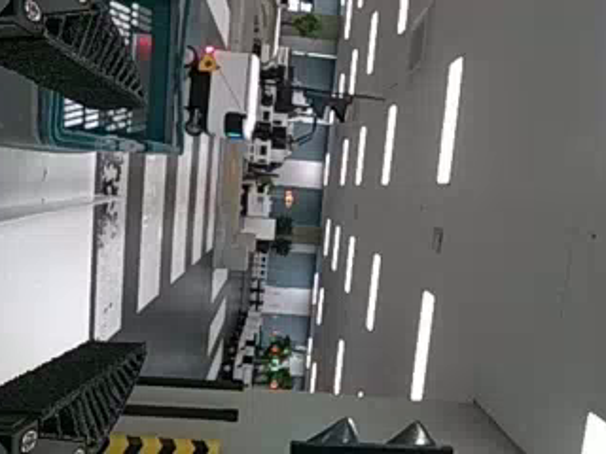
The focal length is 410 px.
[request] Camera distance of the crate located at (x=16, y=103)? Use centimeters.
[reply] 23.3
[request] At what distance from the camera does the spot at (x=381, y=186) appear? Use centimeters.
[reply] 689.3
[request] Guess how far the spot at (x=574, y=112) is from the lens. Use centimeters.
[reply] 239.5
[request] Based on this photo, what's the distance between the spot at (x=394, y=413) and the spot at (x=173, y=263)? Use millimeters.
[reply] 2480
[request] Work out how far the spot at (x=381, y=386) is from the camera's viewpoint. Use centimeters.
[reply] 576.5
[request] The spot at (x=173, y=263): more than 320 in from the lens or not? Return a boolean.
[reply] False
